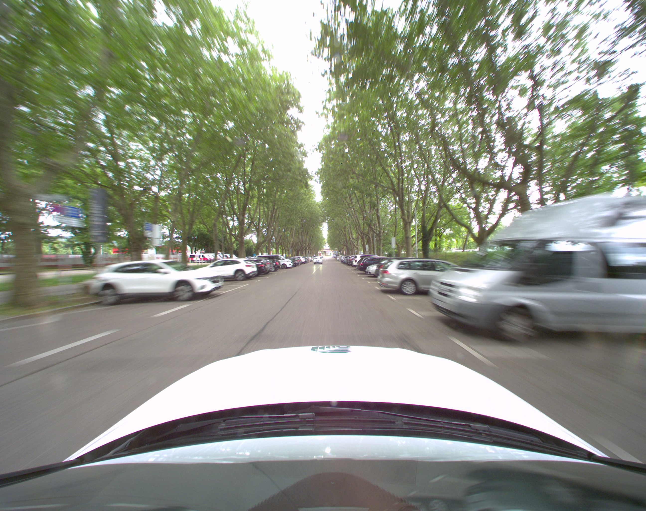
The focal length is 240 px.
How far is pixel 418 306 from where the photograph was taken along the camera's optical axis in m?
7.23

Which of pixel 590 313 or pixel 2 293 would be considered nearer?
pixel 590 313

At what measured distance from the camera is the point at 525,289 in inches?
168

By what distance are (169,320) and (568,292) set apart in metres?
8.45

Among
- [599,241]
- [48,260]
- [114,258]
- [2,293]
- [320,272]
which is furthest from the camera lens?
[114,258]

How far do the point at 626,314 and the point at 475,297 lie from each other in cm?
247

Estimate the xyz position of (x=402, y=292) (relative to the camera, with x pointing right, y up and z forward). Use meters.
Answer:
(3.03, -1.54, 9.77)

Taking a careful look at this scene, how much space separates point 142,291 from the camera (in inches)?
352

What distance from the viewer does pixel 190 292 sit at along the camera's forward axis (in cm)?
897

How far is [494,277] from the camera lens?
14.3 ft

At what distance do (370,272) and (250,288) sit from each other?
8.70m

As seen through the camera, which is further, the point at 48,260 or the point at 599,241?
the point at 48,260

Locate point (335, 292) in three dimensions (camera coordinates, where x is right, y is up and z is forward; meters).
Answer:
(0.33, -1.57, 10.12)

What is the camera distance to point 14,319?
7.46 meters

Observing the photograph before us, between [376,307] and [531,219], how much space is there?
13.5ft

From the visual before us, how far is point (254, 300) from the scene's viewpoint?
341 inches

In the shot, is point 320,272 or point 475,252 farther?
point 320,272

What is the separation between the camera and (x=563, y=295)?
4.19 m

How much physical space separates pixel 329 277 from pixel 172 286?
1022cm

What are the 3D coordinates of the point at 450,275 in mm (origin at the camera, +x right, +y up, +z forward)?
(2625, -446, 5158)

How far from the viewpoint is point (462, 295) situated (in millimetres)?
4627

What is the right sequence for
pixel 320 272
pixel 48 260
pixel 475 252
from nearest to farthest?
pixel 475 252 < pixel 320 272 < pixel 48 260

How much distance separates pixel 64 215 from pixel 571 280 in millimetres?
14995
